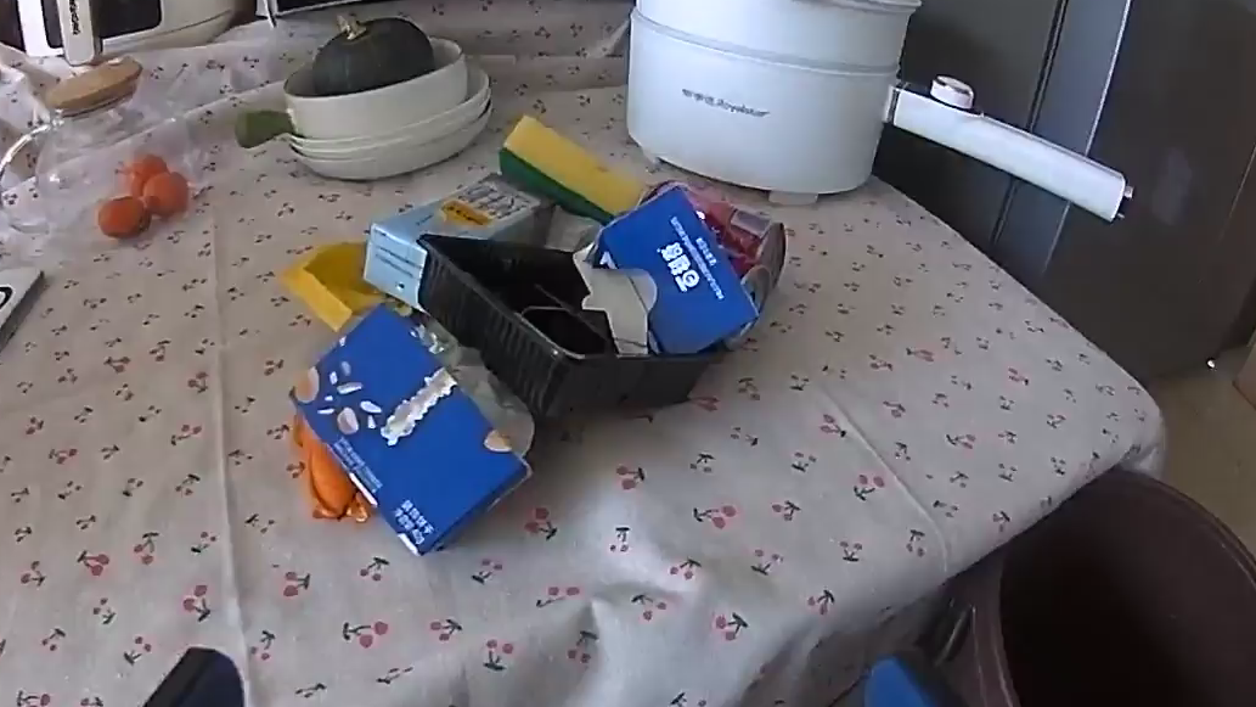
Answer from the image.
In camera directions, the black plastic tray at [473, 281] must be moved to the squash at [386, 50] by 3.8 inches to the left, 9.3 inches up and 8.1 inches forward.
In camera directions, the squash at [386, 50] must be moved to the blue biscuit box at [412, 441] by 2.9 inches to the right, 11.9 inches down and 8.4 inches back.
